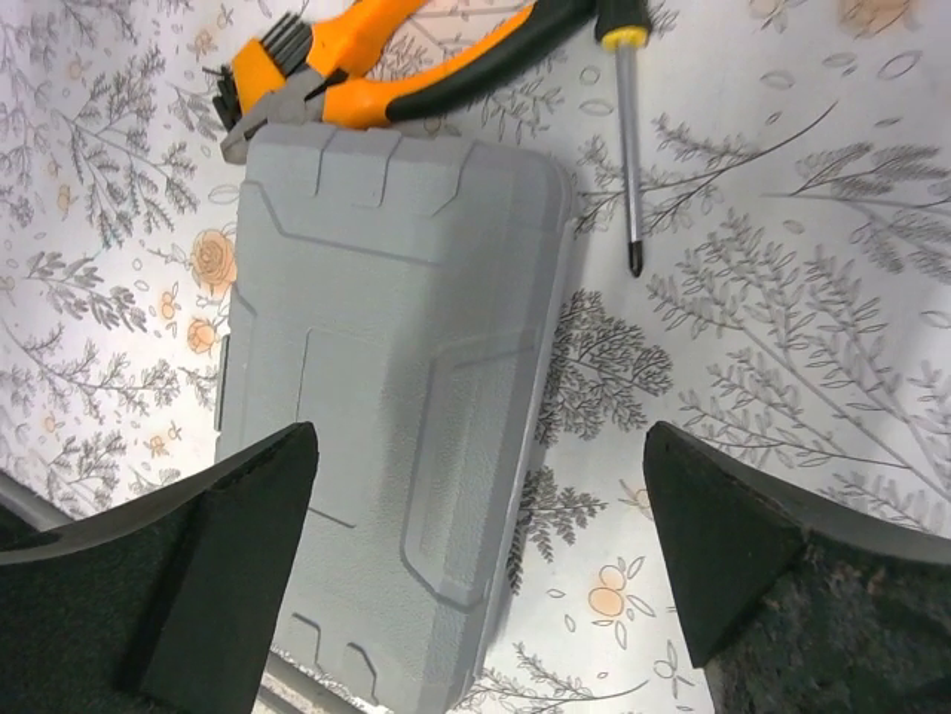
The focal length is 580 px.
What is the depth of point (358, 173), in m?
0.184
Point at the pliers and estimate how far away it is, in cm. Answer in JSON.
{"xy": [299, 75], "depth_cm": 22.9}
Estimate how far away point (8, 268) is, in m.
0.349
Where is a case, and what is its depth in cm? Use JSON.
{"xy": [397, 296], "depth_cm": 18.3}
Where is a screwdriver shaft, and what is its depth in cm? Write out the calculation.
Position in the image: (626, 55)
Edge pixels: (625, 43), (633, 274)
Span in the image = √((633 - 625)² + (274 - 43)²) = 231 px
True span ≈ 7.4 cm
Distance = focal length · true span / span in the image = 580 · 7.4 / 231 = 18.6 cm
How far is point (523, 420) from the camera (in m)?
0.186
